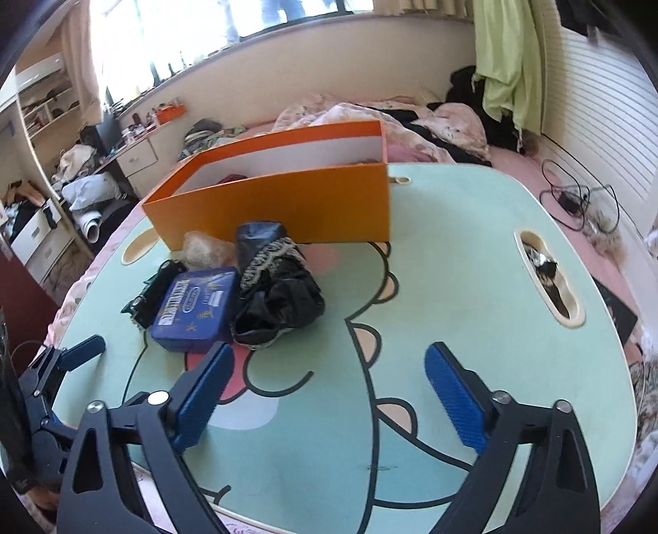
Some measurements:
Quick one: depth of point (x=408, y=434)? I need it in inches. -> 3.6 in
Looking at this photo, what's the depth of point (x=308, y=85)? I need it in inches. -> 40.4 in
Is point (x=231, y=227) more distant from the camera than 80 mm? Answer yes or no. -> yes
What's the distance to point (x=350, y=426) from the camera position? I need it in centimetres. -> 10.0 cm
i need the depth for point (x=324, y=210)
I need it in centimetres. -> 17.1 cm
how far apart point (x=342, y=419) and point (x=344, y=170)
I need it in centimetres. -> 13.9 cm
